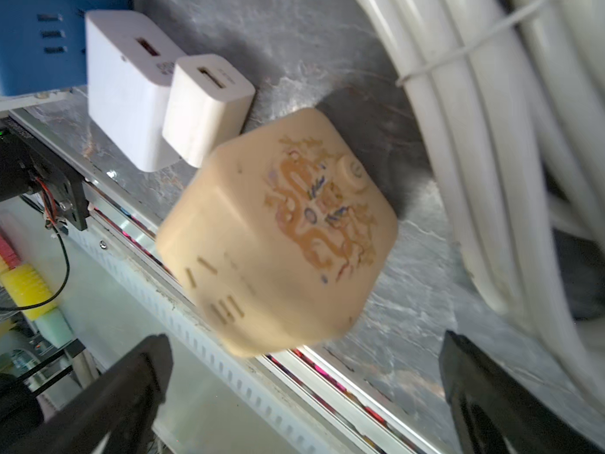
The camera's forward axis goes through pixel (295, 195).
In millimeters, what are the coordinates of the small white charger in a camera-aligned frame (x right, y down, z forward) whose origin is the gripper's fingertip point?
(-35, -79, 12)
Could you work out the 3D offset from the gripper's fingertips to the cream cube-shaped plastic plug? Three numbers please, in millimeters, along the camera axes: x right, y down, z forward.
(-7, -41, -24)
